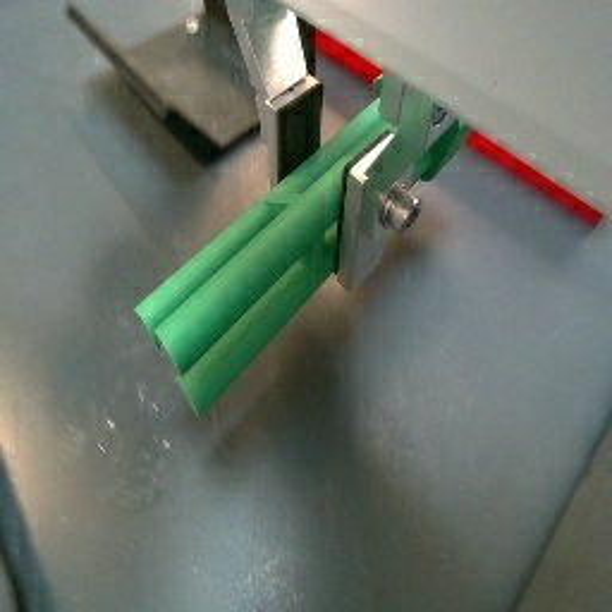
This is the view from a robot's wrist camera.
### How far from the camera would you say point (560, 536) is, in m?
0.119 m.

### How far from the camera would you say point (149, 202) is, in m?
0.206 m.

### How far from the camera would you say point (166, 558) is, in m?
0.125 m.

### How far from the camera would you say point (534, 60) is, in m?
0.052 m.

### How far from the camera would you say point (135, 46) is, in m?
0.270 m.

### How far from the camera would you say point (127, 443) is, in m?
0.144 m.

